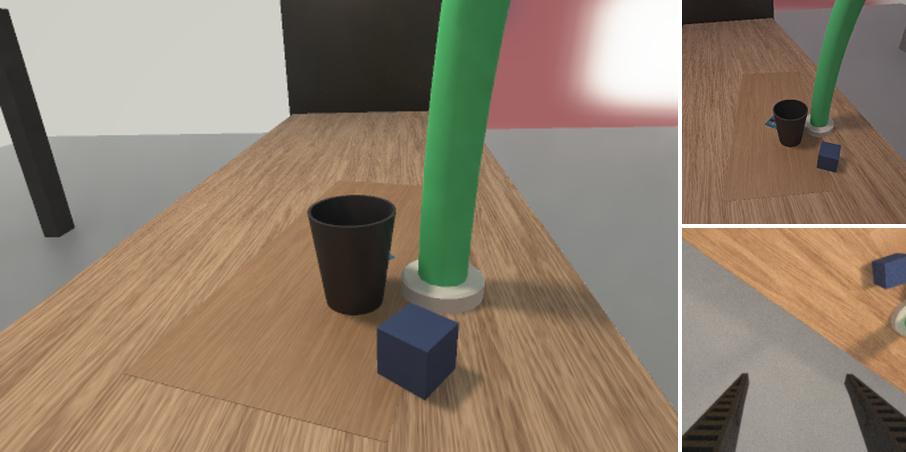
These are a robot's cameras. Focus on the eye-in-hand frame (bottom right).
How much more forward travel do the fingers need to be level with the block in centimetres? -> about 23.2 centimeters
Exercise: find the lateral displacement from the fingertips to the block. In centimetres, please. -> right by 18.7 centimeters
